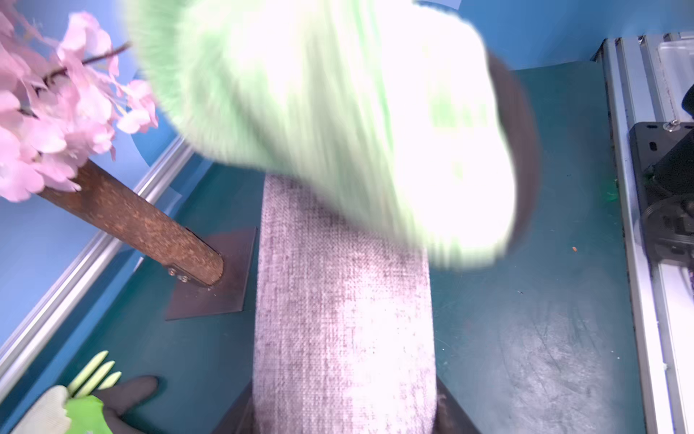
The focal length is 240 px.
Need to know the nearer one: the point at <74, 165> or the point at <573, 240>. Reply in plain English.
Weighing the point at <74, 165> against the point at <573, 240> for camera distance, the nearer is the point at <74, 165>.
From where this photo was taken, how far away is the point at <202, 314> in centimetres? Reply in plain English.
From where the picture was taken, the point at <202, 314> is about 36.4cm away.
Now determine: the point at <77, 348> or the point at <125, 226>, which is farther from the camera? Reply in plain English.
Of the point at <77, 348> and the point at <125, 226>, the one farther from the camera is the point at <77, 348>.
